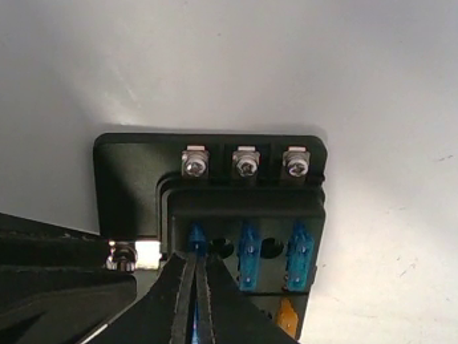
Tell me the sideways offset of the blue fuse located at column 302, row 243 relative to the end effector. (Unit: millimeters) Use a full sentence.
With respect to the gripper tips, the lateral displacement of the blue fuse located at column 302, row 243 is 33 mm to the right.
